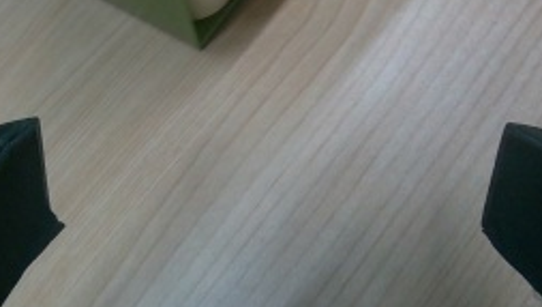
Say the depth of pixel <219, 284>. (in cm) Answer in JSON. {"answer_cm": 14.7}
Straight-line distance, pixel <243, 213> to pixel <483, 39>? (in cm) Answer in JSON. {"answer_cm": 9.5}
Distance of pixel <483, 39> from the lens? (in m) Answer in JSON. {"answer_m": 0.153}
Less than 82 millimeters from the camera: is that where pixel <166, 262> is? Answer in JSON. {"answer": false}
